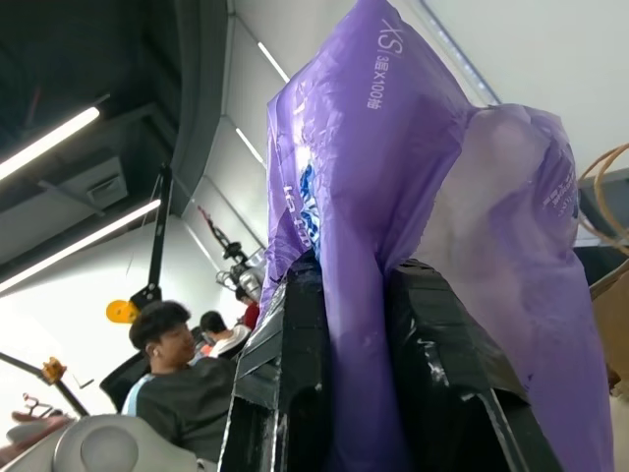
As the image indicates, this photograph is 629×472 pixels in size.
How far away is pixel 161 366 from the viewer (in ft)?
3.912

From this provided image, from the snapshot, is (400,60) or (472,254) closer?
(400,60)

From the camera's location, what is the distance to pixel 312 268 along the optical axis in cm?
8.4

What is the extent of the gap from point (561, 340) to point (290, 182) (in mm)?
97

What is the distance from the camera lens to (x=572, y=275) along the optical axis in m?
0.130

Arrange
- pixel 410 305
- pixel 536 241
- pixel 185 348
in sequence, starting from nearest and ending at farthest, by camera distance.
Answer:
pixel 410 305
pixel 536 241
pixel 185 348

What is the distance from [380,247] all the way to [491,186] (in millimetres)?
72

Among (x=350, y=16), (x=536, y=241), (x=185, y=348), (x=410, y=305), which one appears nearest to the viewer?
(x=410, y=305)

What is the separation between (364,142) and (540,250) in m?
0.086

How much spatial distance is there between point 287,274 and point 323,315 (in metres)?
0.019

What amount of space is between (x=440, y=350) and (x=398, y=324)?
0.011 m

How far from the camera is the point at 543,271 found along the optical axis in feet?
0.413

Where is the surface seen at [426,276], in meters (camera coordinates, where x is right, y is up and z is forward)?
(0.023, -0.008, 0.078)

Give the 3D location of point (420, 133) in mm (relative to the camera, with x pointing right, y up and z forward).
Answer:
(23, 21, 80)

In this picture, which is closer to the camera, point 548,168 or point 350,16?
point 350,16

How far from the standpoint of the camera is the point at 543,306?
0.122m

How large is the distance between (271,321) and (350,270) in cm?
1.7

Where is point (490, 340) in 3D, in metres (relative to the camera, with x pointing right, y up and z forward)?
(0.029, -0.017, 0.063)

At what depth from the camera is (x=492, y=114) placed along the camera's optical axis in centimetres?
13.2

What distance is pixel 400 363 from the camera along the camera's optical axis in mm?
64

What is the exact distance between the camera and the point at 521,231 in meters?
0.128

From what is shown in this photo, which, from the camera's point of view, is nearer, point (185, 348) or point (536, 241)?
point (536, 241)

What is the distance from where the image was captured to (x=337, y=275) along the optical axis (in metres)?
0.069
